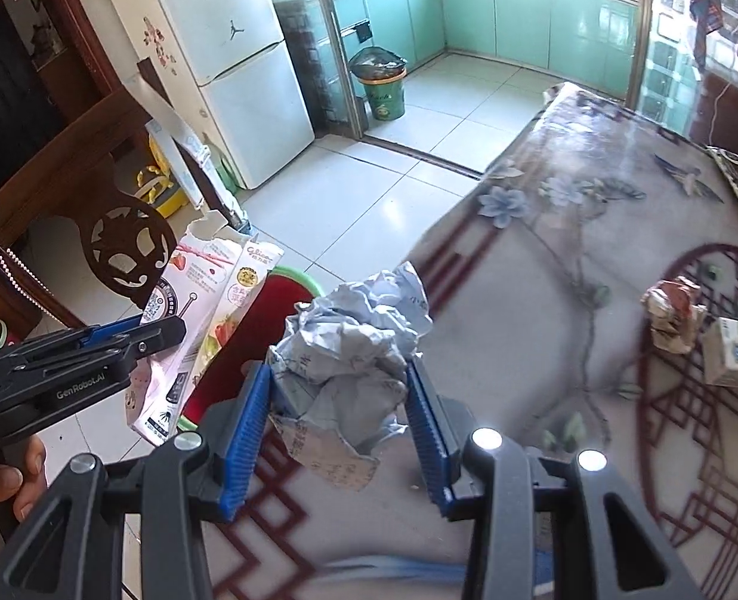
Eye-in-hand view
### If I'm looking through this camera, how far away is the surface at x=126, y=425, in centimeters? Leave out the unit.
110

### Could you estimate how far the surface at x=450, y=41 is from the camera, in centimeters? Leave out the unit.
227

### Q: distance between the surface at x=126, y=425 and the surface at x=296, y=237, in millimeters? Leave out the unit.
1024

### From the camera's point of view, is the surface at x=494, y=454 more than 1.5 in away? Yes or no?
Yes.

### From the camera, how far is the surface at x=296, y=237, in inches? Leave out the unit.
58

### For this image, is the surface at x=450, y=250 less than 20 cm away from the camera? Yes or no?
No.

